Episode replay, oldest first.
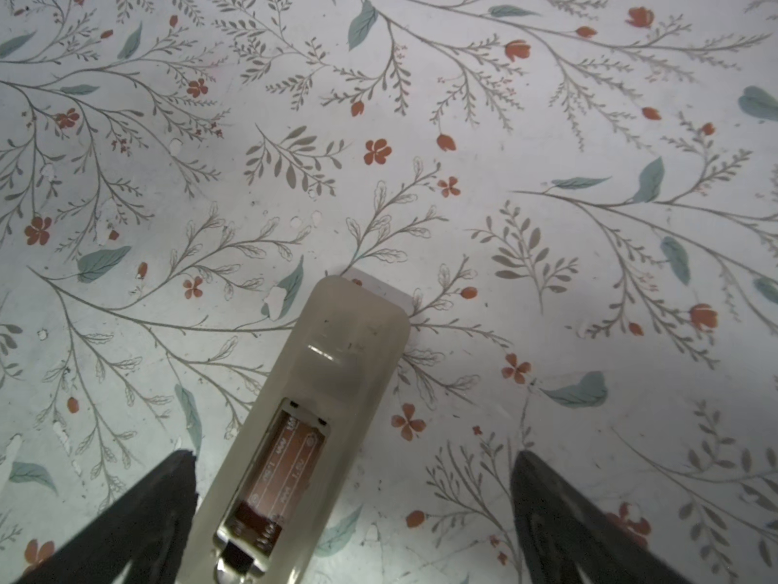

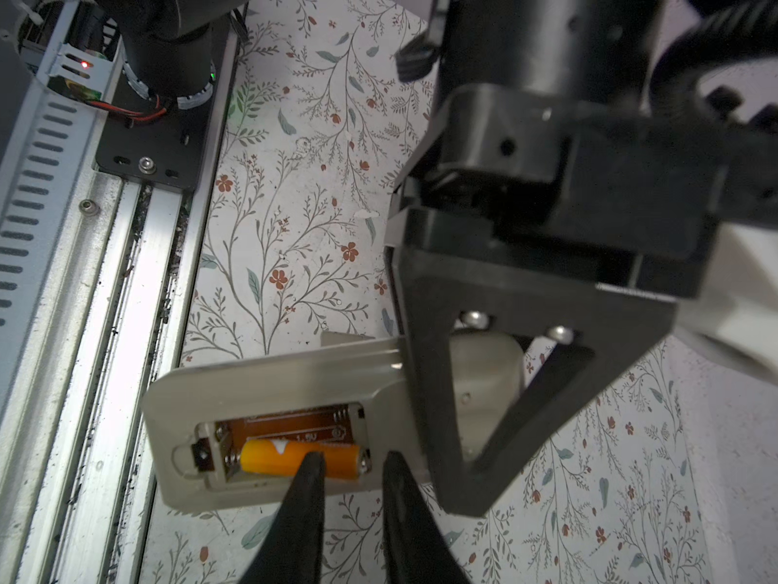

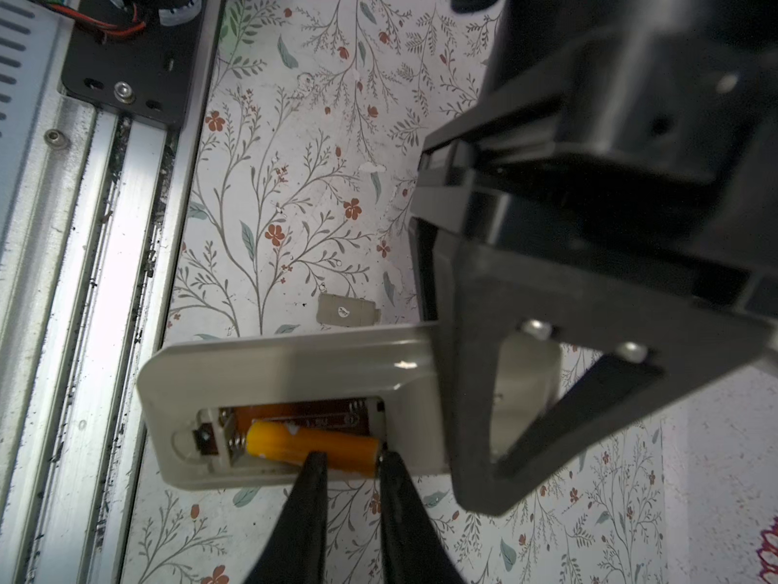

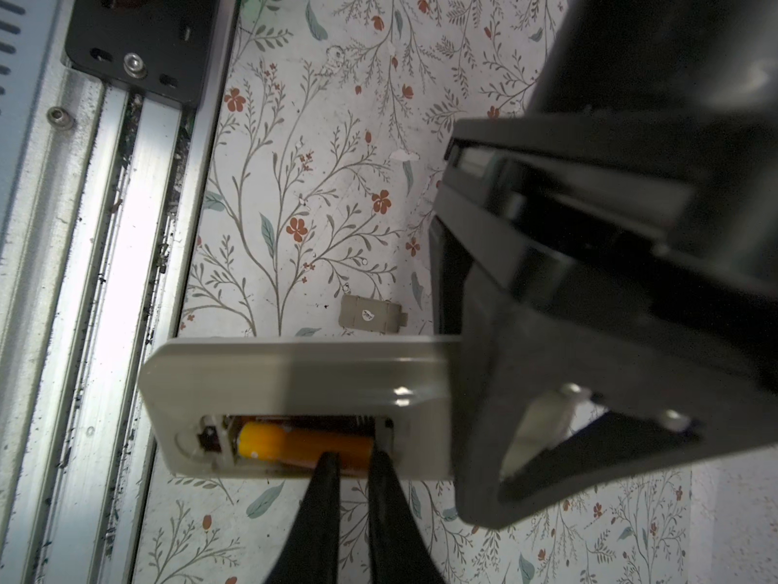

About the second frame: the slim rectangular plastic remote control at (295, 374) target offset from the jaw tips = 1.7 cm to the left, 1.8 cm up and 1.8 cm forward
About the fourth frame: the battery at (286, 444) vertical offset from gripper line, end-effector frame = 0.7 cm up
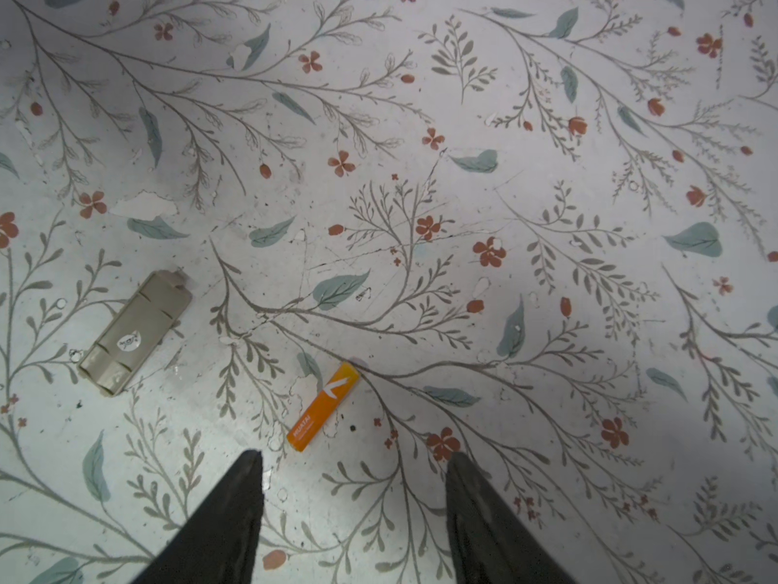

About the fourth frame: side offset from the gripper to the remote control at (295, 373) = 1.4 cm to the left
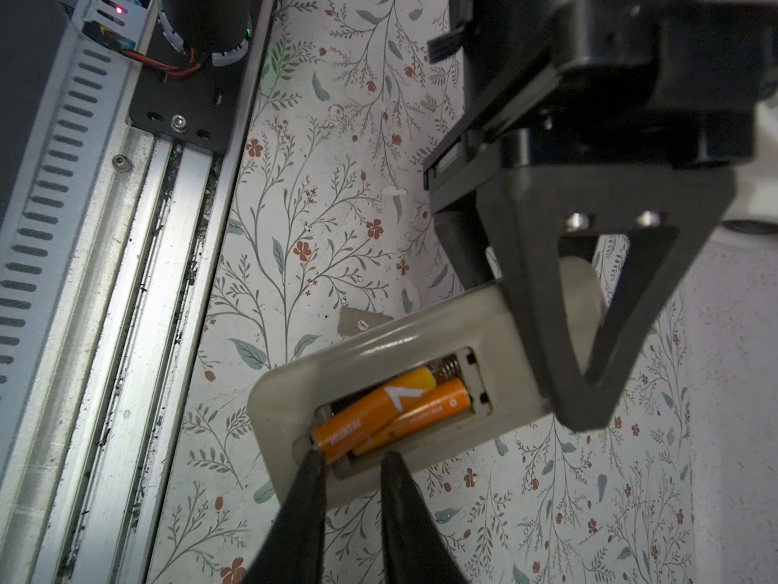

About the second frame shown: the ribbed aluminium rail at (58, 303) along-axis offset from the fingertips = 13.4 cm
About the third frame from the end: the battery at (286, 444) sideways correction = 1.8 cm to the left
